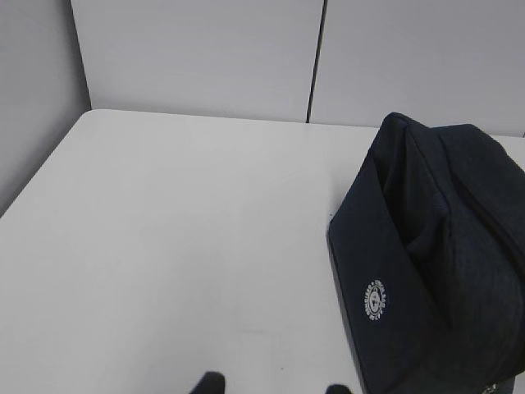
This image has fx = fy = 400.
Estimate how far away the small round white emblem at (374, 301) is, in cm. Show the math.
Actual size ≈ 3.3 cm
Edges: (374, 280), (374, 320)
Size in the image = 320 − 280 = 40 px
Depth = focal length × actual size / size in the image = 400 × 3.3 / 40 = 33.0 cm
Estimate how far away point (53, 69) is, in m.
0.562
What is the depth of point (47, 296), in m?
0.385
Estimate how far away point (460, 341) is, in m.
0.269
